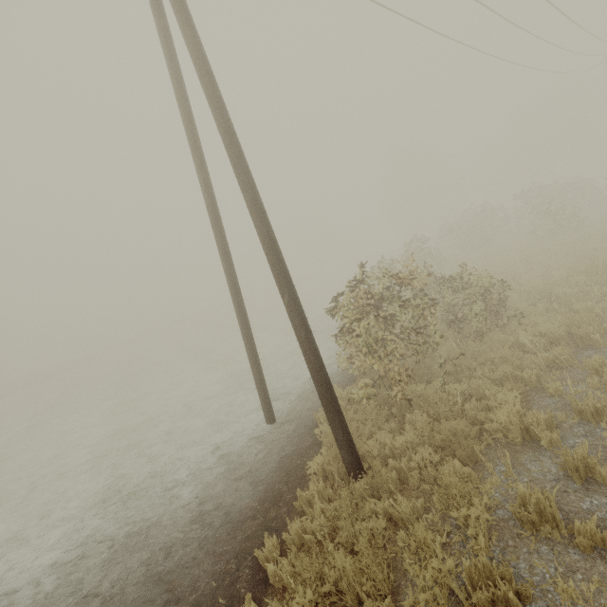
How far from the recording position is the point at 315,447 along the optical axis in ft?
21.6

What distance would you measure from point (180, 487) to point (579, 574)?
699 centimetres

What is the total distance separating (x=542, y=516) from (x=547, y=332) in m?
5.39

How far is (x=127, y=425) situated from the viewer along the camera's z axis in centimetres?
1302

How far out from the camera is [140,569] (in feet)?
16.5

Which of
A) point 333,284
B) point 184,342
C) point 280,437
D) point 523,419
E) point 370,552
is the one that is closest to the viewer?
point 370,552

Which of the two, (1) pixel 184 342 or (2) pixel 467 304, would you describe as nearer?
(2) pixel 467 304

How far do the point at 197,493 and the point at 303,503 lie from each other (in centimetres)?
293

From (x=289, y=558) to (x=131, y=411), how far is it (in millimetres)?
14078

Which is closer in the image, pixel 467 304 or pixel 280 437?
pixel 280 437

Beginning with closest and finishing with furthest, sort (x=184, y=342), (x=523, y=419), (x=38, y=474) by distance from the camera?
(x=523, y=419), (x=38, y=474), (x=184, y=342)

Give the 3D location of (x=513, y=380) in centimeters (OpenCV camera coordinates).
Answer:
(401, 148, 579)

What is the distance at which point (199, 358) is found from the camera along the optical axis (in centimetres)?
2320

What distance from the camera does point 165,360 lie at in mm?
27984

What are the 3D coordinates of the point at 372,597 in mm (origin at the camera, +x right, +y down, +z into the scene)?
(706, 3013, 3115)

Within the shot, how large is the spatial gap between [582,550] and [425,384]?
168 inches

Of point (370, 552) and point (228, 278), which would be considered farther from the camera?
point (228, 278)

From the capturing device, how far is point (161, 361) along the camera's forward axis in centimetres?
2820

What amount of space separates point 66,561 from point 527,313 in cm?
1164

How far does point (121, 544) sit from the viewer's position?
5.78 metres

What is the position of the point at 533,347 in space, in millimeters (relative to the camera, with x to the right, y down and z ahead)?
(5352, 1026, 7062)
